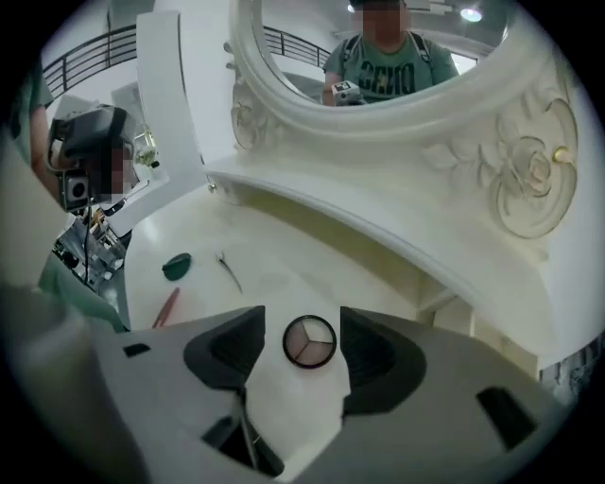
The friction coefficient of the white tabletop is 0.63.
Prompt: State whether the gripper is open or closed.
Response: It is open.

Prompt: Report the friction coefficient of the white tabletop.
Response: The friction coefficient of the white tabletop is 0.63.

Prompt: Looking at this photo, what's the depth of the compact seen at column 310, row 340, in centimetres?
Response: 12.4 cm

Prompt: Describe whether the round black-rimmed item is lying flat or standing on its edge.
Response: It is lying flat on the tabletop.

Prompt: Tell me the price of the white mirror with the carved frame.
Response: Can't tell from the photo.

